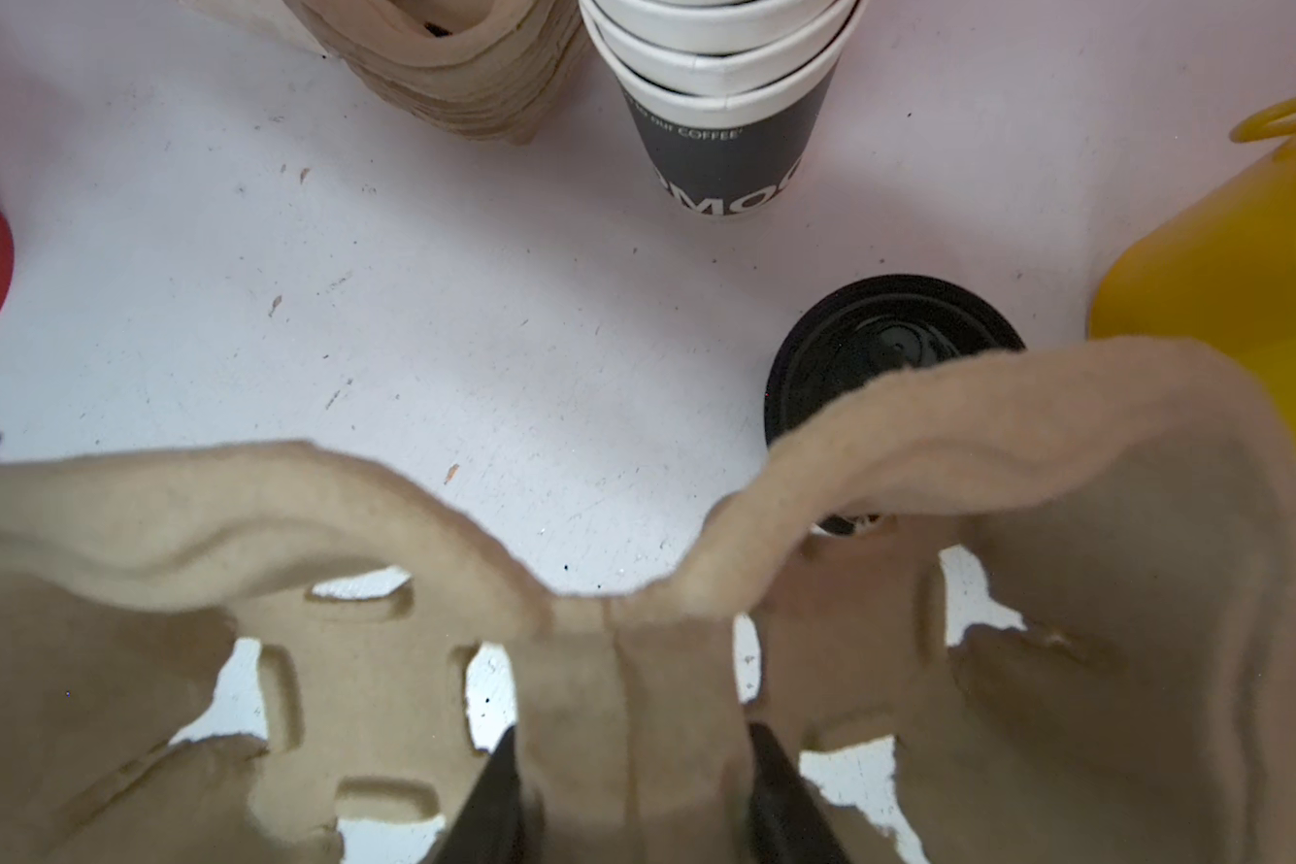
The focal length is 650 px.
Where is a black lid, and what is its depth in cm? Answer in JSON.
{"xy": [893, 321], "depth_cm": 24.4}
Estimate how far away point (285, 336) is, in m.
0.322
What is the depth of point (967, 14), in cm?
29.6
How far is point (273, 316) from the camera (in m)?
0.325
